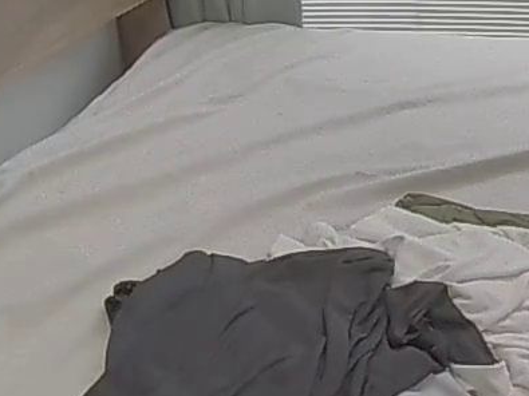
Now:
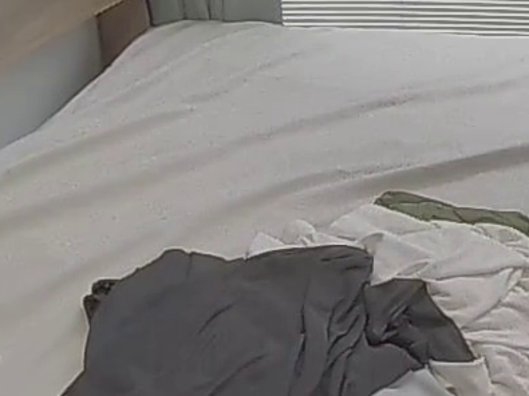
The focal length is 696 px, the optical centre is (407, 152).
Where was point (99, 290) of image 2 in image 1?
[120, 292]
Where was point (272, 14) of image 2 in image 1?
[292, 17]
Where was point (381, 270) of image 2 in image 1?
[401, 273]
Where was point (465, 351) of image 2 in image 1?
[486, 354]
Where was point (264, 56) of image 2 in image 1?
[284, 59]
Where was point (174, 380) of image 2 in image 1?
[196, 381]
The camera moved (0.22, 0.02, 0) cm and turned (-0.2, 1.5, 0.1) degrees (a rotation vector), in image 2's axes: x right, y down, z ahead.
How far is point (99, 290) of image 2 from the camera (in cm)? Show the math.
In image 1: (120, 292)
Lens distortion: too large to triangulate
Depth by eye ≈ 53.9 cm
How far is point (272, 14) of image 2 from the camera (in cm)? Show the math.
In image 1: (292, 17)
Lens distortion: small
Corrected for the turn = (292, 17) rotated by (0.2, -1.5, -0.1) degrees = (273, 14)
Disparity in x = 273 − 272 = 1 px, too small to triangulate
Depth by eye ≈ 143.2 cm
